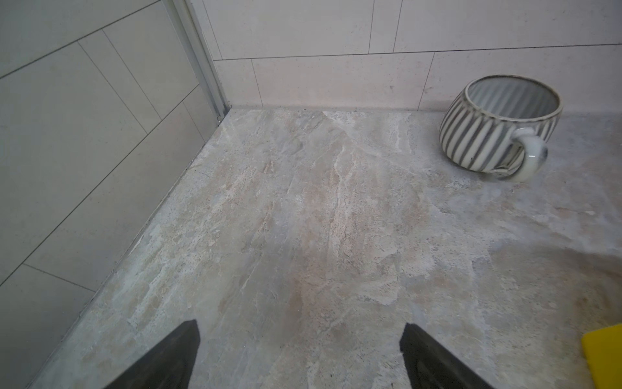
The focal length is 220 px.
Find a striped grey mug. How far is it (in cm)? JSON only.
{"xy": [512, 134], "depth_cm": 21.3}
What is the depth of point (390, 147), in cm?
32.3
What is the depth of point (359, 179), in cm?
29.1
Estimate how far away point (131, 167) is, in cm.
30.8
